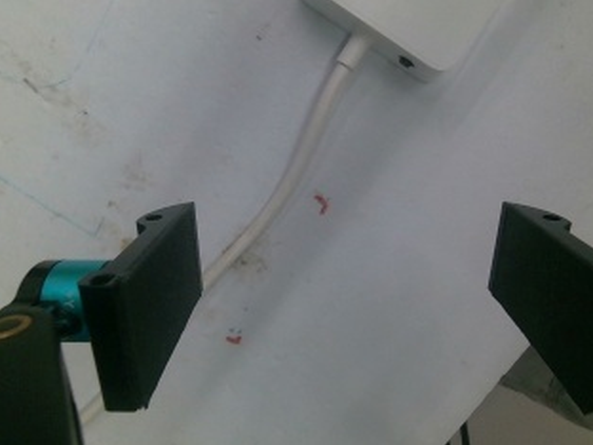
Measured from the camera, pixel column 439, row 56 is 18 cm away.
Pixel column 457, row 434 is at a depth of 26 cm.
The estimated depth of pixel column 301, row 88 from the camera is 22 cm.
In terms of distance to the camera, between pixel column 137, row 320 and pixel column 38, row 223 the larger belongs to pixel column 38, row 223.
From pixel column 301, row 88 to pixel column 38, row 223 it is 17 cm.
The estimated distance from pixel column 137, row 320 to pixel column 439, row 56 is 17 cm.
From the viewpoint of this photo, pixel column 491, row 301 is 23 cm away.
